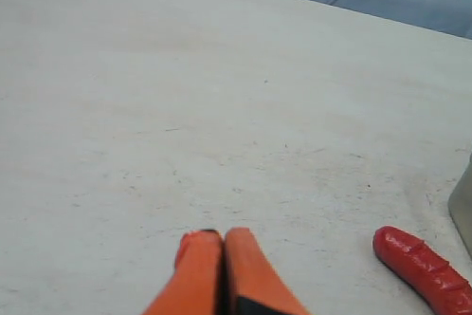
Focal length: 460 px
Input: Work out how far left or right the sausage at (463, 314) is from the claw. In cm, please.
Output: right 14.6 cm
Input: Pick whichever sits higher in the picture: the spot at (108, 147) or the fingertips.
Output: the spot at (108, 147)
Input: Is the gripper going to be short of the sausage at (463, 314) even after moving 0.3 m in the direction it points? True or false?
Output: false
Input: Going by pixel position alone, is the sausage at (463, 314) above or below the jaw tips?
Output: below
